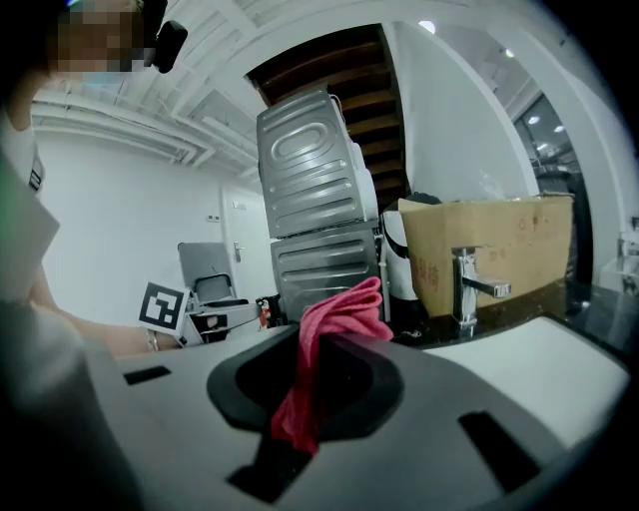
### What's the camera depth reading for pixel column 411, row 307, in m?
1.09

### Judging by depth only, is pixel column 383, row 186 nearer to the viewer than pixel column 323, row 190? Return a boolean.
False

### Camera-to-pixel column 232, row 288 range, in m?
1.79

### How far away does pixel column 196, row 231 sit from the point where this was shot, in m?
1.65

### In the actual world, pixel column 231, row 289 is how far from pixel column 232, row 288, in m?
0.02

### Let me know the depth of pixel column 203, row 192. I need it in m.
1.77

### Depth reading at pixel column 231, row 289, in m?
1.78

